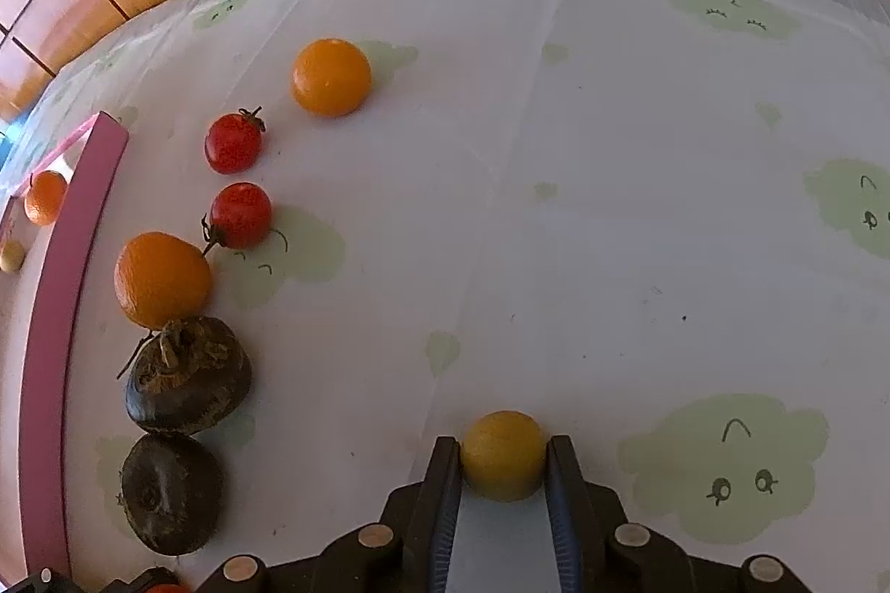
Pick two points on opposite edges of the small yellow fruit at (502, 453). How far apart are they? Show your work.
Real span ≈ 2.4 cm
Opposite edges: (496, 500), (508, 410)
Span in the image = √((508 − 496)² + (500 − 410)²) = 91 px
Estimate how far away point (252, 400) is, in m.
0.139
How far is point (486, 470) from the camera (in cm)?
10.8
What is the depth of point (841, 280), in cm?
12.1
